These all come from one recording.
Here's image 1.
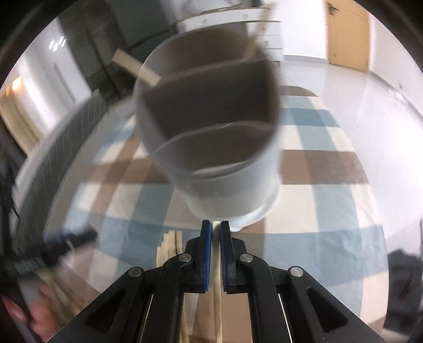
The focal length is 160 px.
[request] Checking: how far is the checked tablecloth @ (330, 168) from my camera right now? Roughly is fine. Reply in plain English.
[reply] It's about 19 cm away.
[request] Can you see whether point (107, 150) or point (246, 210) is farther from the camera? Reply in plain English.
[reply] Point (107, 150), by depth.
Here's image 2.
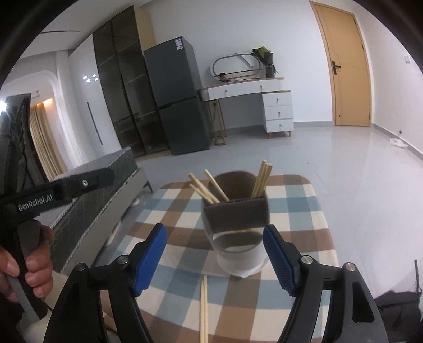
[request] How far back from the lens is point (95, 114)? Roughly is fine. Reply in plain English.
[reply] Roughly 182 cm from the viewpoint.
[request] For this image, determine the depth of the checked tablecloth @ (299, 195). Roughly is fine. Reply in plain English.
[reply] It's 45 cm away.
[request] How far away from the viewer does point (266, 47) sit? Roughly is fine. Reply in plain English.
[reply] The camera is 151 cm from point (266, 47).
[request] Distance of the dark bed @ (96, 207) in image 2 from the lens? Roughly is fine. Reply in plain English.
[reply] It's 75 cm away.
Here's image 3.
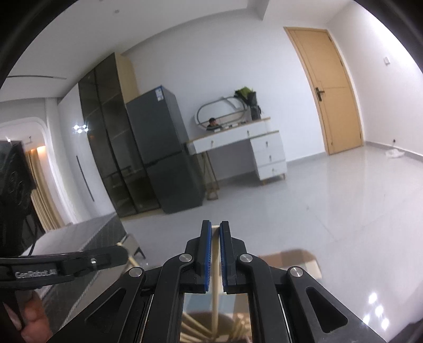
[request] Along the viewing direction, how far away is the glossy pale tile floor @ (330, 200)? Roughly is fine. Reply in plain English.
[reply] 109 cm, roughly.
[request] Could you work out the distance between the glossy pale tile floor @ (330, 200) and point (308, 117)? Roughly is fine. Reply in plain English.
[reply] That's roughly 138 cm.
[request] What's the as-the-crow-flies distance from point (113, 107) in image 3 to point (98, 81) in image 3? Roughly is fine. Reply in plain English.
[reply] My estimate is 55 cm.
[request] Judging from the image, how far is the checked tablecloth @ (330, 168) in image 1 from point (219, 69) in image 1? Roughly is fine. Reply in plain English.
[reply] 20 cm
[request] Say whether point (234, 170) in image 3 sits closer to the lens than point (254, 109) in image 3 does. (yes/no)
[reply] no
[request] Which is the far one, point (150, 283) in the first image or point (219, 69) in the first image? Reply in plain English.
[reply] Point (219, 69) in the first image is the more distant one.
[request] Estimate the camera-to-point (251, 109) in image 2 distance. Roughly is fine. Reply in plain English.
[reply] The depth is 207 cm.
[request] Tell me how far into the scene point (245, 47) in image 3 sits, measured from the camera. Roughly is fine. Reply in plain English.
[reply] Maybe 163 cm.
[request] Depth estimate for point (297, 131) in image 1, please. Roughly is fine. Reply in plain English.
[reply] Point (297, 131) in image 1 sits about 24 cm away.
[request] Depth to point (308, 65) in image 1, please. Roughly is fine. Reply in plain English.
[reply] Looks like 137 cm.
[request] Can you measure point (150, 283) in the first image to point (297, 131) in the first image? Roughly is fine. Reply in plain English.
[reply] The distance is about 28 cm.
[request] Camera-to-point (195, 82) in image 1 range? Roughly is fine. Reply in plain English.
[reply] I'd estimate 11 cm.
